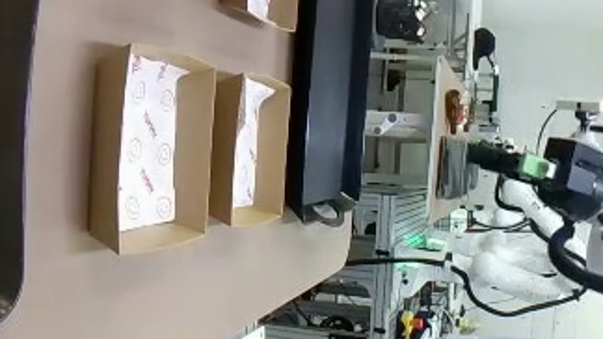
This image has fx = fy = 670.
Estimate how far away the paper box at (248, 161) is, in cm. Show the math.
Real size: about 15.4 cm
Endpoints: (245, 223), (254, 74)
Size in pixels = sqrt((254 - 245)^2 + (223 - 74)^2) = 149 px
Distance from the camera = focal length * real size / size in pixels = 670 * 15.4 / 149 = 69.2 cm
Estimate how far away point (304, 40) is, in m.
0.806
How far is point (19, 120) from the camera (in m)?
0.328
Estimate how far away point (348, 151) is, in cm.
105.9
